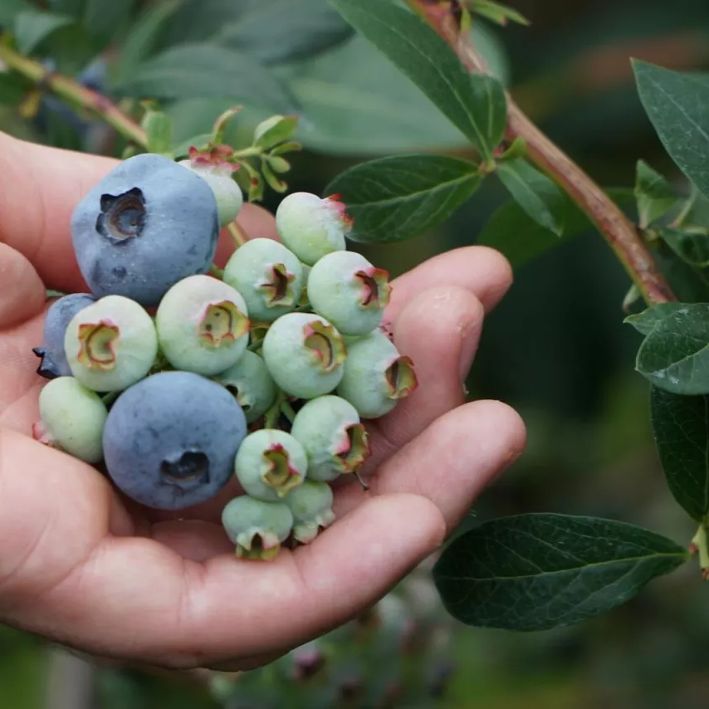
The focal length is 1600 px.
Taking its longest dimension, the green leaf located at (548, 569) measures about 3.7 cm.
Seen from the camera, the unripe green blueberry located at (202, 325) lies at a depth of 21.5 cm.
Edge to edge, the green leaf located at (548, 569) spans 1.7 cm.
The segment joining the blueberry with bloom coating located at (144, 228) and the unripe green blueberry located at (202, 325) has a length of 1.7 cm.
Edge to edge, the blueberry with bloom coating located at (144, 228) spans 2.2 cm.
The span of the unripe green blueberry located at (202, 325) from edge to edge is 1.4 cm.
